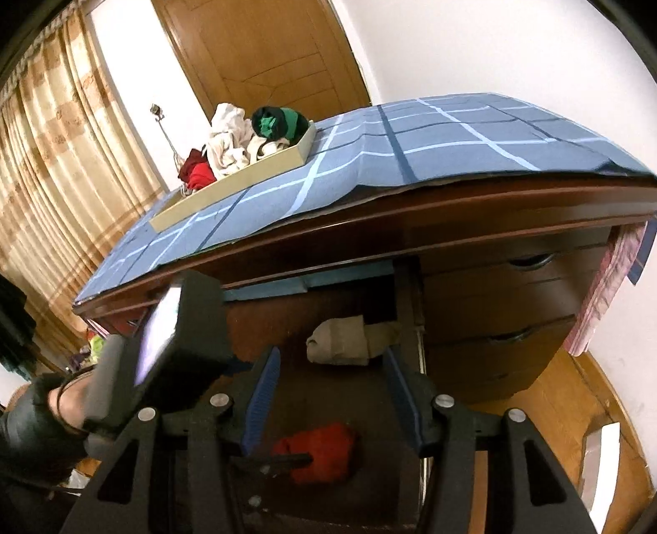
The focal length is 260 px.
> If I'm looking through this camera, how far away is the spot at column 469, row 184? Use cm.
About 16.8 centimeters
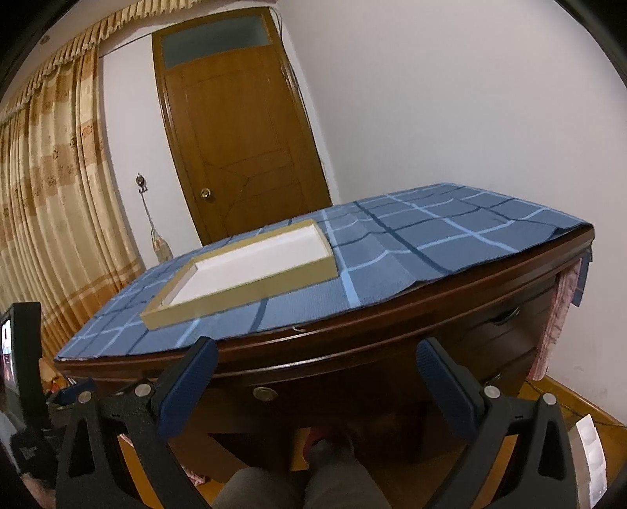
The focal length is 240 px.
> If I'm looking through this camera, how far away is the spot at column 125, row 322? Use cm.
About 36.5 centimeters
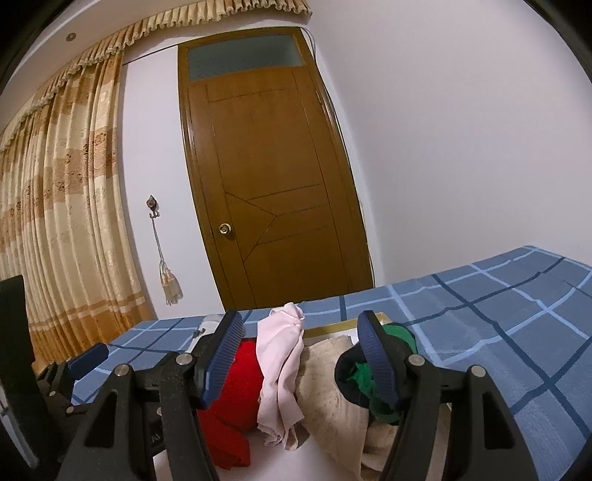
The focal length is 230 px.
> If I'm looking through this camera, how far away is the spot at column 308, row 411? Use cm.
About 15.0 centimeters
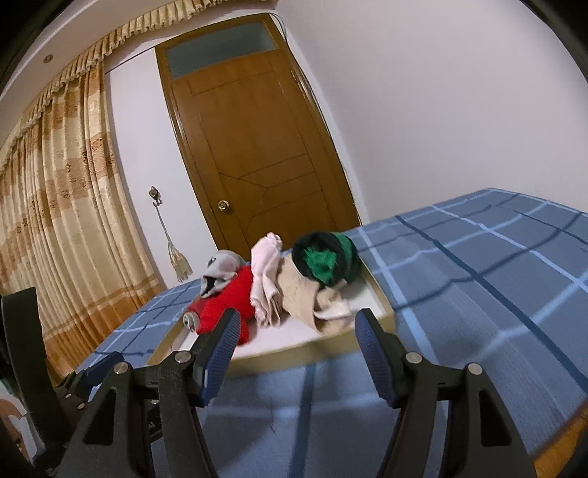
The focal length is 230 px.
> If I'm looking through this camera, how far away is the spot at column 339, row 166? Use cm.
About 136.5 centimeters
